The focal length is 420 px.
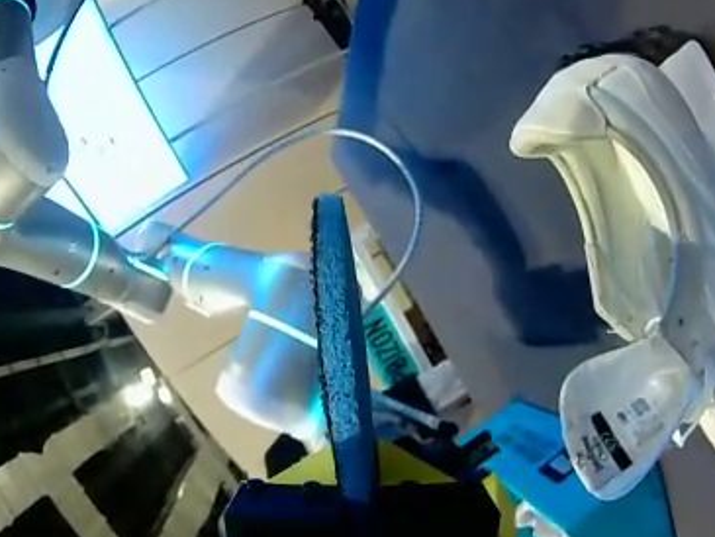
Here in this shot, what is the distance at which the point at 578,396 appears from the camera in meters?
0.184

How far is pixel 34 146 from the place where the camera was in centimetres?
26.5

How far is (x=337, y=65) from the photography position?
2.190 meters

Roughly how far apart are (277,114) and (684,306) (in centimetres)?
222.9

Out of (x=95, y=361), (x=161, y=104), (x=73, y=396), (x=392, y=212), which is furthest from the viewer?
(x=95, y=361)

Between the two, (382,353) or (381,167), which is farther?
(382,353)

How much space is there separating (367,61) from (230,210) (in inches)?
66.15

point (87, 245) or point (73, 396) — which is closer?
point (87, 245)

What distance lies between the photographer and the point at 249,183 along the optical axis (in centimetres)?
208.4

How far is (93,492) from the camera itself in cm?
358.9

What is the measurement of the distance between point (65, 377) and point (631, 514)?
5.808 meters

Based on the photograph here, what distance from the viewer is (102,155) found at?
5.183ft

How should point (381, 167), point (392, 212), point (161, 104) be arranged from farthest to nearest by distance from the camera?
point (161, 104) > point (392, 212) > point (381, 167)

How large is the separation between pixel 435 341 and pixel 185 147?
159.9 centimetres

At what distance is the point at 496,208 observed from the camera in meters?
0.452

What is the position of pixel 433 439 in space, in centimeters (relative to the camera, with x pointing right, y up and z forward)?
(5.2, -11.6, 26.1)

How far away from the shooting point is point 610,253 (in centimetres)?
20.3

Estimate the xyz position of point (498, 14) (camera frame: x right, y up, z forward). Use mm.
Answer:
(112, 205, 274)

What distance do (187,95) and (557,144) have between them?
2.387m

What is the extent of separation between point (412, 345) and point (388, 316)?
0.542 feet

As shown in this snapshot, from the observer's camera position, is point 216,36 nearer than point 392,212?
No

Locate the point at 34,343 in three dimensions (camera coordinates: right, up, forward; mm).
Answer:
(-4068, -904, 3976)

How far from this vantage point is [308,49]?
2239 mm
